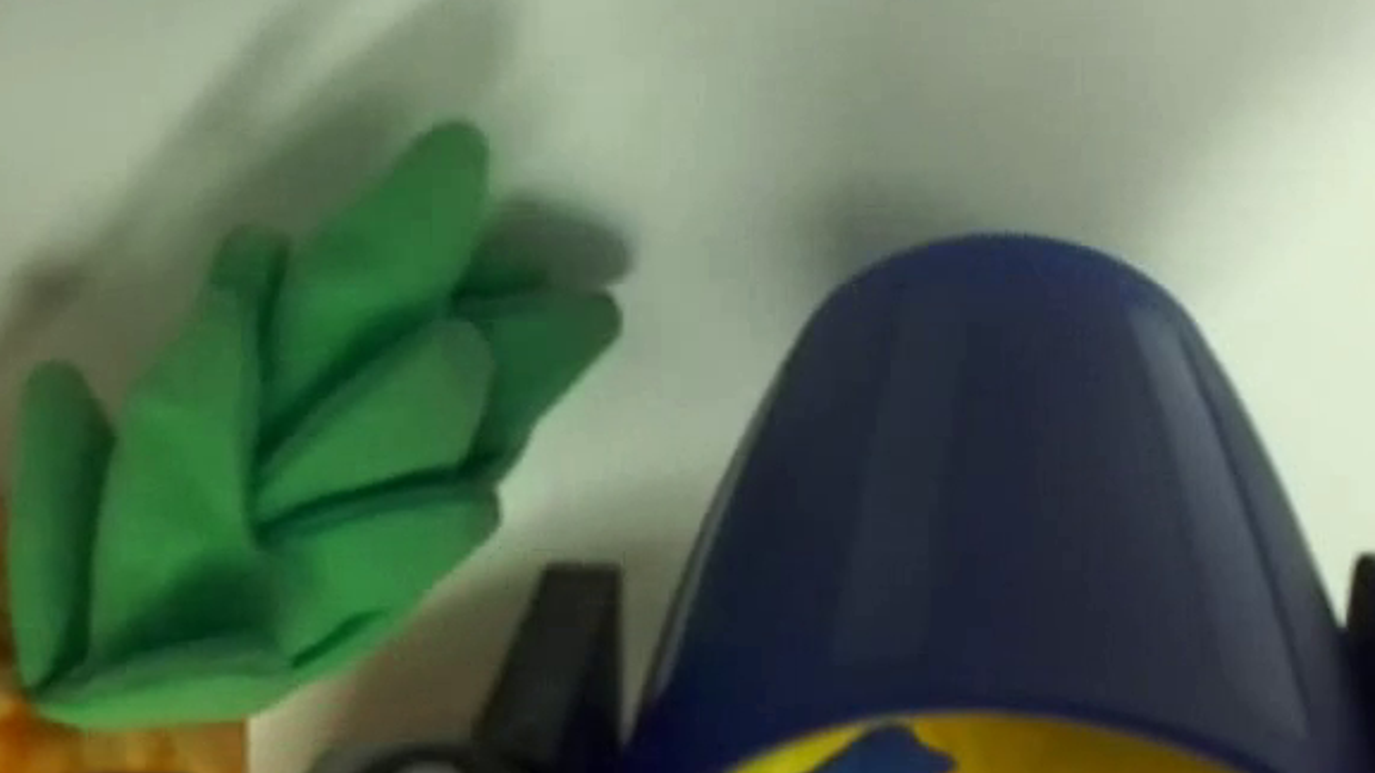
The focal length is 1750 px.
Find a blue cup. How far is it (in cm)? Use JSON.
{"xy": [1006, 511], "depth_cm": 14.7}
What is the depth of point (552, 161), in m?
0.210
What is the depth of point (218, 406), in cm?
18.8
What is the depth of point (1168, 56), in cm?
19.8
